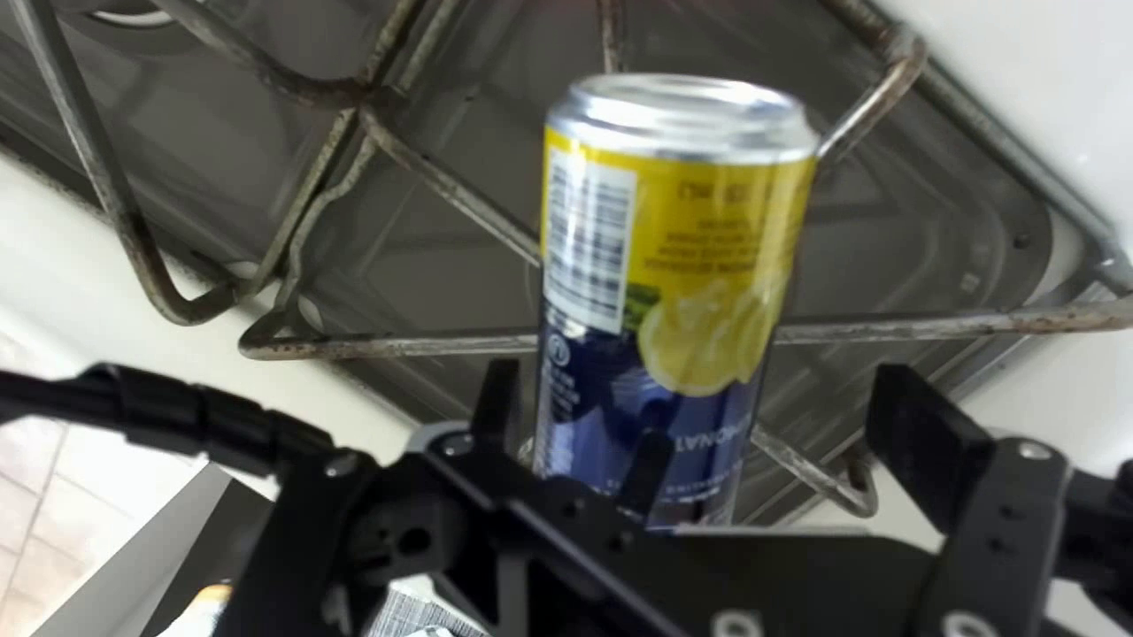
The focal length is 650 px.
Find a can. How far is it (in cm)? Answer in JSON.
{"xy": [678, 157], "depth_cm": 11.8}
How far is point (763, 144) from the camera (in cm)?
12.1
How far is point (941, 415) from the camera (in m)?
0.130
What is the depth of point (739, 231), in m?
0.125
